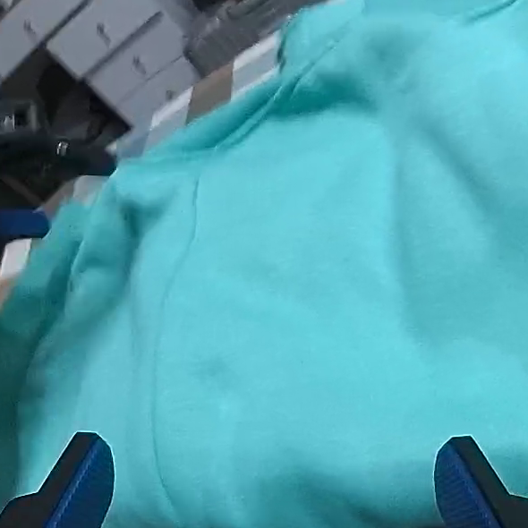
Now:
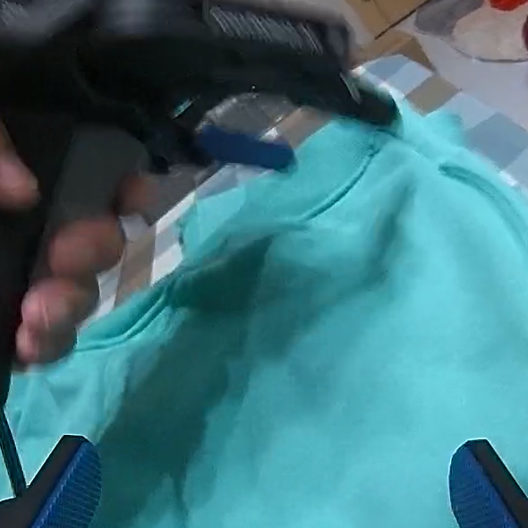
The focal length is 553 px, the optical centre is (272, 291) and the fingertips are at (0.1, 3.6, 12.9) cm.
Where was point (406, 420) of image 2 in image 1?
out of view
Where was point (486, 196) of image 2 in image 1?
out of view
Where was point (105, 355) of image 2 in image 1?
[195, 167]
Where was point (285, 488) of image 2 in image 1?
[446, 337]
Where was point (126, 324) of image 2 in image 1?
[216, 136]
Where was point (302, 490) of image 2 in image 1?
[471, 341]
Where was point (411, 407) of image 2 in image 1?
out of view
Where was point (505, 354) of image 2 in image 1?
out of view
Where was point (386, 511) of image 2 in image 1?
out of view
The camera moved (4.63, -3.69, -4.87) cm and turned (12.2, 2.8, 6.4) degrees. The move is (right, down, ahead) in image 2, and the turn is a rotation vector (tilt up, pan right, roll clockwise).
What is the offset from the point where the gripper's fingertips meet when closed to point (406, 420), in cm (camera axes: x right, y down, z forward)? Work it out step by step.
Match in image 1: out of view, so can't triangulate
Depth by eye ≈ 19.0 cm
Right of the camera ≈ 4.8 cm
Down from the camera ≈ 4.6 cm
Offset = (right, down, depth) - fingertips = (4.8, 4.6, 19.0) - (0.1, 3.6, 12.9) = (4.7, 1.0, 6.1) cm
Between the fingers? no
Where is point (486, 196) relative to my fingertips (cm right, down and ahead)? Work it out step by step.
Match in image 1: out of view, so can't triangulate
Depth by eye ≈ 21.4 cm
Right of the camera ≈ 8.9 cm
Down from the camera ≈ -3.9 cm
Offset = (right, down, depth) - fingertips = (8.9, -3.9, 21.4) - (0.1, 3.6, 12.9) = (8.8, -7.5, 8.5) cm
Between the fingers? no
